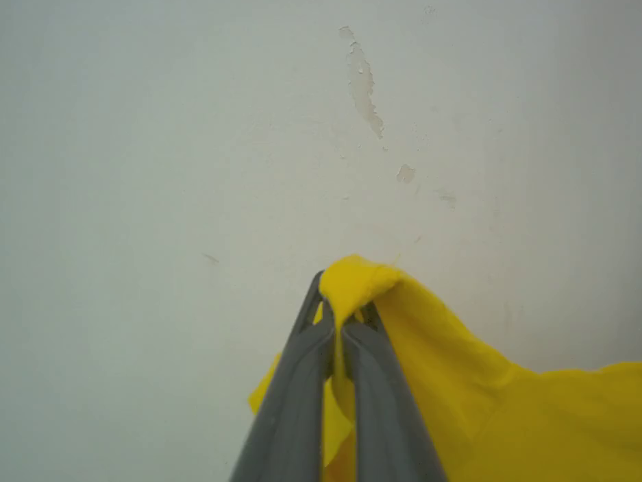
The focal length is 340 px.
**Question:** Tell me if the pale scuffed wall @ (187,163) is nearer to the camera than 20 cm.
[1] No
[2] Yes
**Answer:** [1]

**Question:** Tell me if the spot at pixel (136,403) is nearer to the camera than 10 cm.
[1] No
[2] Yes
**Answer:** [1]

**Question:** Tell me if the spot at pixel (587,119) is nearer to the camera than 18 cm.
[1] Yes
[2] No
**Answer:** [2]

